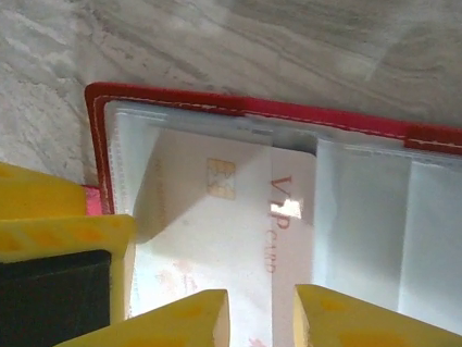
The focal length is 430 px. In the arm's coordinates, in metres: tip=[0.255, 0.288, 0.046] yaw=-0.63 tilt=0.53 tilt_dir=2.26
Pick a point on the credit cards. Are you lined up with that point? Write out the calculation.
Credit cards: at (223, 222)
Where the gripper would land: (307, 251)
Error right in the picture ≈ -0.020 m
Error up in the picture ≈ 0.007 m
Picture right, in the arm's axes = (cos(yaw), sin(yaw)) = (cos(-0.63), sin(-0.63)) = (0.808, -0.589)
Picture up, in the arm's axes = (-sin(yaw), cos(yaw)) = (0.589, 0.808)
Move = error right × picture right + error up × picture up = -0.020 × (0.808, -0.589) + 0.007 × (0.589, 0.808) = (-0.012, 0.017) m
Goal = tip + move = (0.255, 0.288) + (-0.012, 0.017) = (0.243, 0.305) m
Length of the move = √((-0.012)² + 0.017²) = 0.021 m
Lined up (within 0.02 m)? 0.021 ≥ 0.02, so no
